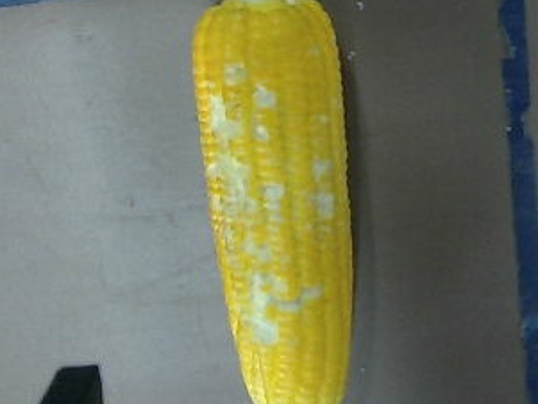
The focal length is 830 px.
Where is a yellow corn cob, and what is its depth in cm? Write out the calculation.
Location: (267, 63)
Edges: (214, 236), (350, 224)
Apparent size = √((350 - 214)² + (236 - 224)²) = 137 px
True size ≈ 4.7 cm
Distance = focal length · true size / apparent size = 830 · 4.7 / 137 = 28.5 cm
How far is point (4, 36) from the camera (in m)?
0.307
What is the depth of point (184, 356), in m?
0.338
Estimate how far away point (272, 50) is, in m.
0.261
